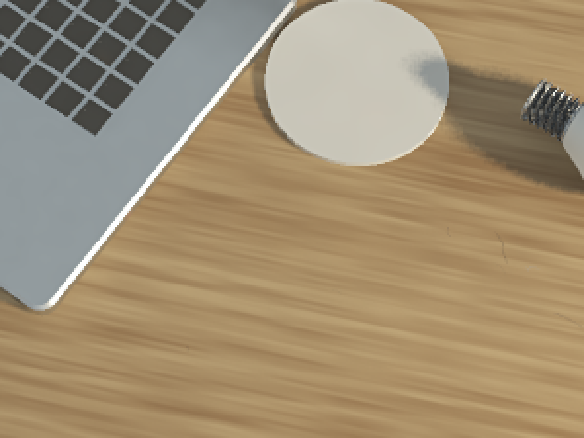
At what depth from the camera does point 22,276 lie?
0.966 meters

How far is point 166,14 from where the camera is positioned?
1.024 meters

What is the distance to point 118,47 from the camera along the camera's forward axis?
3.333 ft

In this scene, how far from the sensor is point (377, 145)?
3.290ft

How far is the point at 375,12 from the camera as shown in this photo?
1.034 metres

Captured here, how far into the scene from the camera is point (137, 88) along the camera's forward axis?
3.305ft
